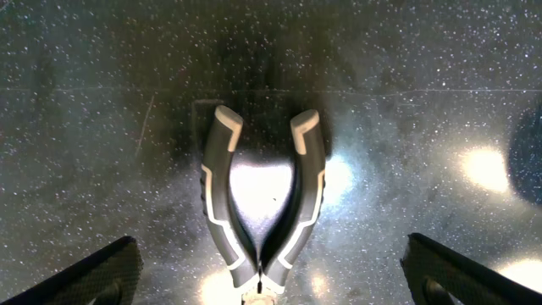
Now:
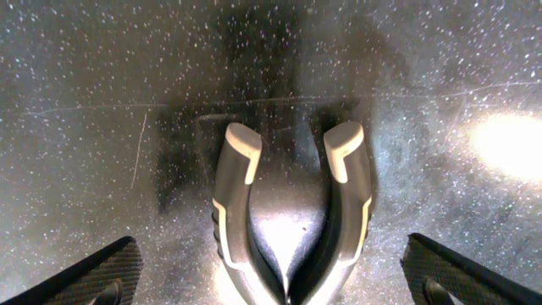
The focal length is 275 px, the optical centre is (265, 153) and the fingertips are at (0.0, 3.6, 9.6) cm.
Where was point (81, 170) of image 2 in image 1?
[95, 139]
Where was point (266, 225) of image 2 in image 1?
[243, 195]
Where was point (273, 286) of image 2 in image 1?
[247, 247]
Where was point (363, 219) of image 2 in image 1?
[319, 186]
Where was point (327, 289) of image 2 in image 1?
[290, 246]
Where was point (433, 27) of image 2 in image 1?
[371, 44]
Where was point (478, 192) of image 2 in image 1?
[411, 174]
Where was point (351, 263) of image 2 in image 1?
[310, 223]
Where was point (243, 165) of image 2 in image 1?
[227, 136]
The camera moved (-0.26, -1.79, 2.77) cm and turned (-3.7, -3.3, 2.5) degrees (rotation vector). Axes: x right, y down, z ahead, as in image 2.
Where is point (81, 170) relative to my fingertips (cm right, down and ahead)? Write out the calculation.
Match in image 1: (95, 139)
Lens distortion: small
Without the rotation = (95, 139) rotated by (3.7, 3.3, -2.5) degrees = (115, 129)
Parallax in y = 129 - 170 = -41 px
Pixels from centre = 129 - 153 = -24 px
Depth = (focal length × move down - pixels from centre × move ahead) / parallax = (275 × (-1.79) - (-24) × 2.77) / (-41) = (-492.25 - (-66.48)) / (-41) = -425.77 / (-41) = 10.4 cm
Right of the camera = (x - centre x) × depth / focal length = (81 - 265) × 10.4 / 275 = -7.0 cm
Down from the camera = (y - centre y) × depth / focal length = (170 - 153) × 10.4 / 275 = 0.6 cm
From the fingertips = (right, down, depth) - fingertips = (-7.0, 0.6, 10.4) - (0.0, 3.6, 9.6) = (-7.0, -3.0, 0.8) cm
Would the fingertips close on that exact spot? no
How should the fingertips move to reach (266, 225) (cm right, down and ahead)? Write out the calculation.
Match in image 1: (243, 195)
Lens distortion: small
Without the rotation = (243, 195) rotated by (3.7, 3.3, -2.5) degrees = (260, 177)
Parallax in y = 177 - 225 = -48 px
Pixels from centre = 177 - 153 = 24 px
Depth = (focal length × move down - pixels from centre × move ahead) / parallax = (275 × (-1.79) - 24 × 2.77) / (-48) = (-492.25 - 66.48) / (-48) = -558.73 / (-48) = 11.6 cm
Right of the camera = (x - centre x) × depth / focal length = (266 - 265) × 11.6 / 275 = 0.0 cm
Down from the camera = (y - centre y) × depth / focal length = (225 - 153) × 11.6 / 275 = 3.0 cm
From the fingertips = (right, down, depth) - fingertips = (0.0, 3.0, 11.6) - (0.0, 3.6, 9.6) = (0.0, -0.6, 2.0) cm
Would the fingertips close on that exact spot? no
